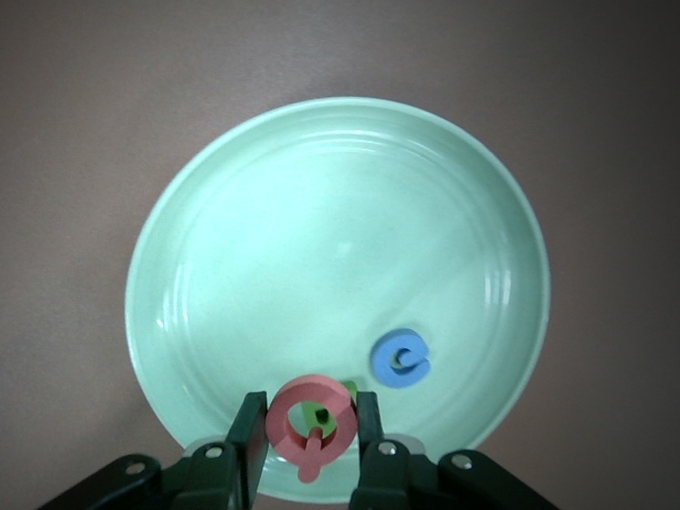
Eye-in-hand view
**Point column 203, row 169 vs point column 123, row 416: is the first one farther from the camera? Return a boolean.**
False

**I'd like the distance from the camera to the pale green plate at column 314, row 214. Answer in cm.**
20.7 cm

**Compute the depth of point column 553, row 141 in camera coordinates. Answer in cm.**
21.9 cm

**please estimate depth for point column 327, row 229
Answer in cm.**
20.9 cm

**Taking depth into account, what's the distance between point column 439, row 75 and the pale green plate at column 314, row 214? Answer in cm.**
8.9 cm

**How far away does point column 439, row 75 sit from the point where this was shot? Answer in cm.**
20.4 cm

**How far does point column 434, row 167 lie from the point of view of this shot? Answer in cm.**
20.4 cm

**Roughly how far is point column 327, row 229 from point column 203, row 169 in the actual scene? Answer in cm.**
6.4 cm

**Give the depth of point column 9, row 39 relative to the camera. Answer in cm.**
17.7 cm

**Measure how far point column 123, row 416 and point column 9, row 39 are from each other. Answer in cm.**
18.1 cm

